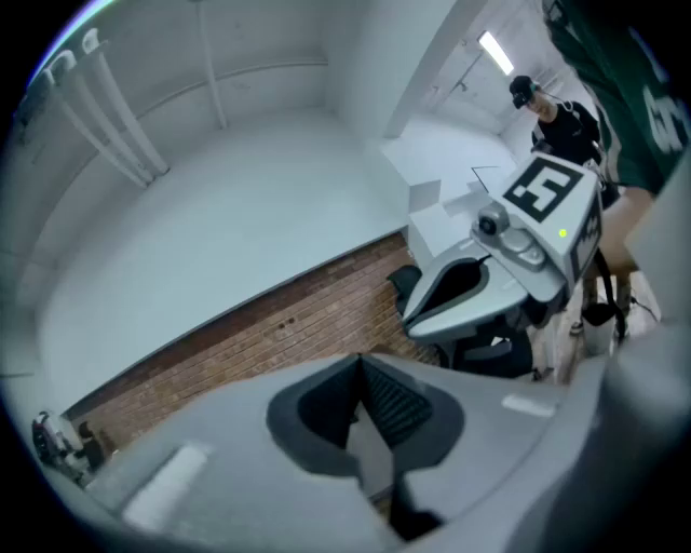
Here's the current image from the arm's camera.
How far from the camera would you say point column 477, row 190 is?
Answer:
Roughly 1.616 m.
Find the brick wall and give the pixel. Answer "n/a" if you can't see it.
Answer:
column 271, row 336
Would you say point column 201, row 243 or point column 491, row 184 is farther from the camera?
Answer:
Point column 491, row 184.
